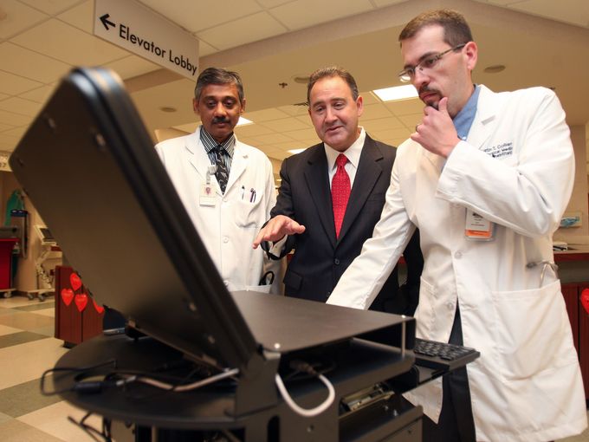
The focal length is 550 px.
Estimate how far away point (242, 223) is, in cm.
198.4
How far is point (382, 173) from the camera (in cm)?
173.3
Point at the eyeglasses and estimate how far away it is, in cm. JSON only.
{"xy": [424, 64], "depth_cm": 127.7}
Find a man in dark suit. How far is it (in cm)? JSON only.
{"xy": [334, 200], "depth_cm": 176.9}
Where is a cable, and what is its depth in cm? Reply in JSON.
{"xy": [186, 386], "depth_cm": 67.7}
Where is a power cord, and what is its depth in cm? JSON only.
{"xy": [294, 404], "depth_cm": 65.0}
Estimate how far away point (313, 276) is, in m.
1.684
